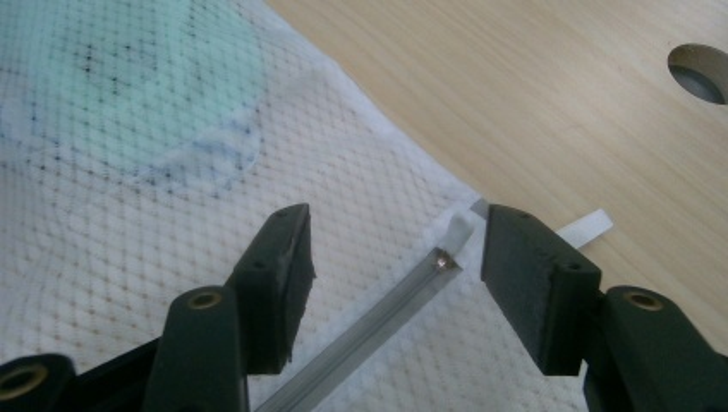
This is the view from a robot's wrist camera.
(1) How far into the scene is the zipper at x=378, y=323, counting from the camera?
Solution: 6.1 in
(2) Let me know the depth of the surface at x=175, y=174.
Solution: 6.7 in
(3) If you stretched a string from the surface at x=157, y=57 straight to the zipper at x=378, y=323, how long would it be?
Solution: 6.3 in
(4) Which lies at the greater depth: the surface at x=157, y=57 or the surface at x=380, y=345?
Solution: the surface at x=157, y=57
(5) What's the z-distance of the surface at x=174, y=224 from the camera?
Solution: 6.5 in
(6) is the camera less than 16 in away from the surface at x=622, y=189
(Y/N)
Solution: Y
